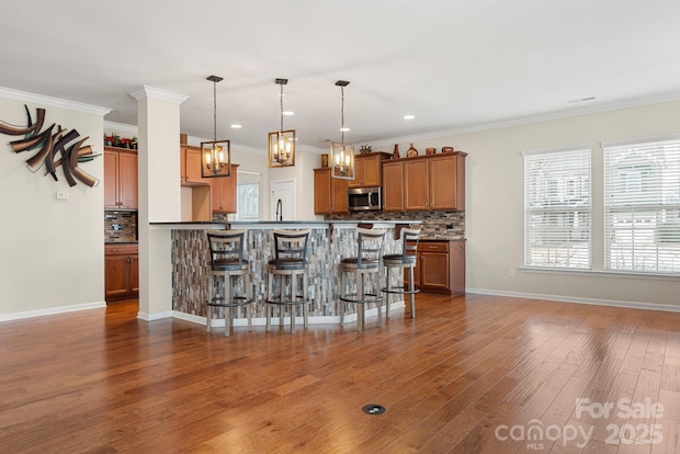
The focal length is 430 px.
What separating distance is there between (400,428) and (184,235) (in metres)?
3.66

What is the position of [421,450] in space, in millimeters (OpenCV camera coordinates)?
(397, 1083, 2103)

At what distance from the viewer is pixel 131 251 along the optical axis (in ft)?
20.8

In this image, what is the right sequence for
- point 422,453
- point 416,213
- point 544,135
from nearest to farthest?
point 422,453 → point 544,135 → point 416,213

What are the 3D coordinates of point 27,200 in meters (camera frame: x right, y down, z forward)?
(-3.81, -0.33, 5.28)

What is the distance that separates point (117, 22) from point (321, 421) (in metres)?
3.35

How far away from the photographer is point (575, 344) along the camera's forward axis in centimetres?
395

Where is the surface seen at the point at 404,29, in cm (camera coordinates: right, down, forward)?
(53, -164, 361)

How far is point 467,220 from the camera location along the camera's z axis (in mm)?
7304

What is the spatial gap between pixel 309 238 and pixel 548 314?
3.11 metres

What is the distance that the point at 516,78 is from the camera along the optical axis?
4.87m

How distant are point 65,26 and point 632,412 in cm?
487

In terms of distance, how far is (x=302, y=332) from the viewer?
4.43 metres

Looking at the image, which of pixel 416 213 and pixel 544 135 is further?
pixel 416 213

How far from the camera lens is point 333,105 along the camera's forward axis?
5.89m

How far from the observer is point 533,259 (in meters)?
6.64

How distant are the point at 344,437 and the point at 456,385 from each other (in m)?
1.06

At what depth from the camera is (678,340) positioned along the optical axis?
4098 millimetres

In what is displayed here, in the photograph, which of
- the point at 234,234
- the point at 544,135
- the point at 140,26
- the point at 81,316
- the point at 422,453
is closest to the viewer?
the point at 422,453

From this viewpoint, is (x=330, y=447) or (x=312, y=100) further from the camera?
(x=312, y=100)

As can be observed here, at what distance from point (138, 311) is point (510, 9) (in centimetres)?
507

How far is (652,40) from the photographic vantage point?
3.88m
